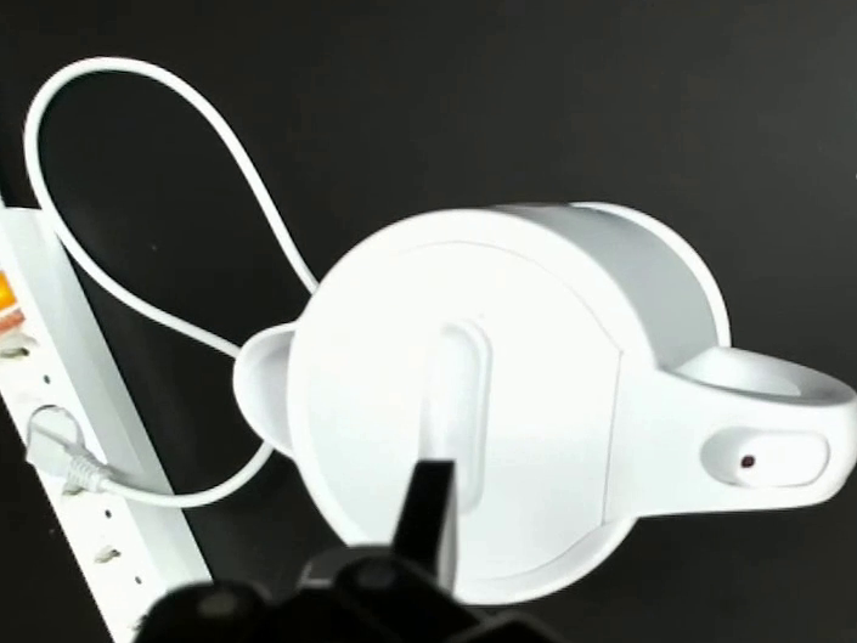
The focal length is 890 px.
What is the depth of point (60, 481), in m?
0.500
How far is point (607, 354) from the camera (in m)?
0.252
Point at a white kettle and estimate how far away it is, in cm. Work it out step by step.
Position in the image: (506, 344)
Edges: (483, 209), (602, 559)
Size in pixels = sqrt((602 - 483)**2 + (559 - 209)**2) = 370 px
Actual size ~ 10.8 cm
Depth = focal length * actual size / size in pixels = 890 * 10.8 / 370 = 26.0 cm
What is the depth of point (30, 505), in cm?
56.1
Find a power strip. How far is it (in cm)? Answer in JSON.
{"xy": [4, 257], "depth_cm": 48.5}
